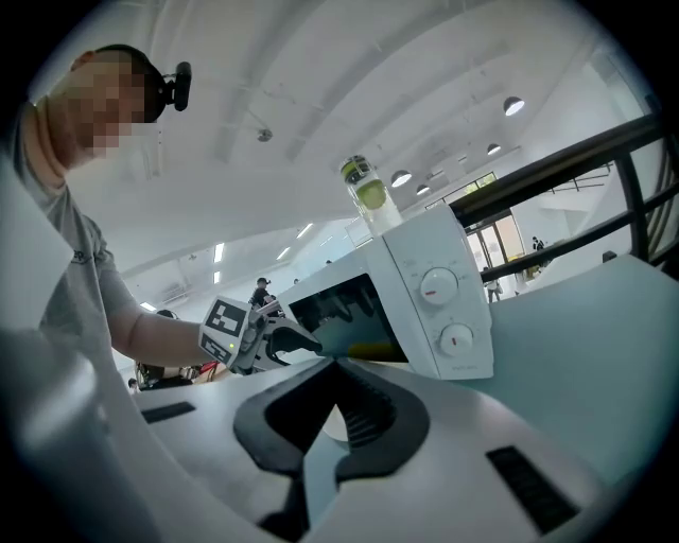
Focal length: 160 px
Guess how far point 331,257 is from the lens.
Around 6.044 meters.
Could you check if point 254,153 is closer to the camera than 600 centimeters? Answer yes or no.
yes
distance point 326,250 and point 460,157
Just about 6.254 meters.
